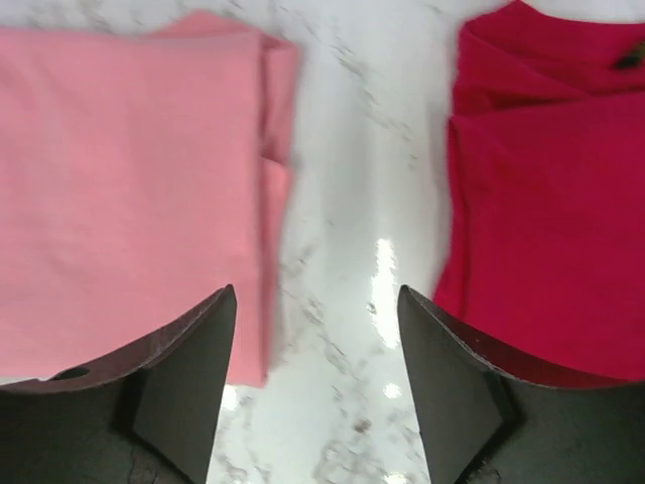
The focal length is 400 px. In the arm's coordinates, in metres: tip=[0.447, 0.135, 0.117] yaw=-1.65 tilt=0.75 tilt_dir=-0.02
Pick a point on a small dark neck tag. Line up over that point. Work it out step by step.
Small dark neck tag: pixel (626, 61)
Where the gripper would land: (325, 257)
Error right in the picture ≈ 0.172 m
Error up in the picture ≈ 0.112 m
Picture right, in the arm's axes = (cos(yaw), sin(yaw)) = (cos(-1.65), sin(-1.65)) = (-0.079, -0.997)
Picture up, in the arm's axes = (-sin(yaw), cos(yaw)) = (0.997, -0.079)
Move = error right × picture right + error up × picture up = 0.172 × (-0.079, -0.997) + 0.112 × (0.997, -0.079) = (0.098, -0.180) m
Goal = tip + move = (0.447, 0.135) + (0.098, -0.180) = (0.545, -0.045) m
Length of the move = √(0.098² + (-0.180)²) = 0.205 m
Already lined up (within 0.02 m)? 0.205 ≥ 0.02, so no
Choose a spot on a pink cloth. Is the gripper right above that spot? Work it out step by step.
Pink cloth: pixel (146, 173)
Where the gripper would land: (325, 257)
Error right in the picture ≈ -0.100 m
Error up in the picture ≈ 0.052 m
Picture right, in the arm's axes = (cos(yaw), sin(yaw)) = (cos(-1.65), sin(-1.65)) = (-0.079, -0.997)
Picture up, in the arm's axes = (-sin(yaw), cos(yaw)) = (0.997, -0.079)
Move = error right × picture right + error up × picture up = -0.100 × (-0.079, -0.997) + 0.052 × (0.997, -0.079) = (0.060, 0.096) m
Goal = tip + move = (0.447, 0.135) + (0.060, 0.096) = (0.507, 0.231) m
Length of the move = √(0.060² + 0.096²) = 0.113 m
Lined up (within 0.02 m)? 0.113 ≥ 0.02, so no
